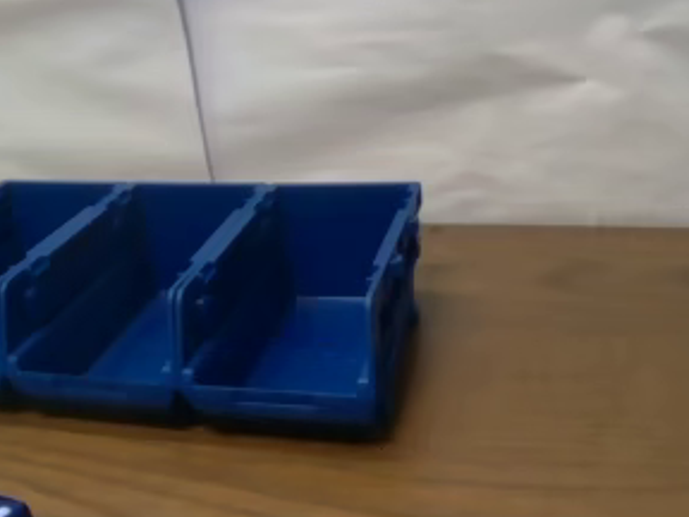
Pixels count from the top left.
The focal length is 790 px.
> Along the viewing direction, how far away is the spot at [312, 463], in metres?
I'd estimate 0.374 m.
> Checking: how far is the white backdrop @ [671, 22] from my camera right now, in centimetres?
I'd estimate 51.0 cm.
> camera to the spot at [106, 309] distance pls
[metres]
That's 0.477 m.
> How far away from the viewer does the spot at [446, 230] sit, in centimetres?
Close to 60.3 cm.
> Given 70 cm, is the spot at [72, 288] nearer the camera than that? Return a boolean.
true
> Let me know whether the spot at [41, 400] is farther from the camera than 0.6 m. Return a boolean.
false
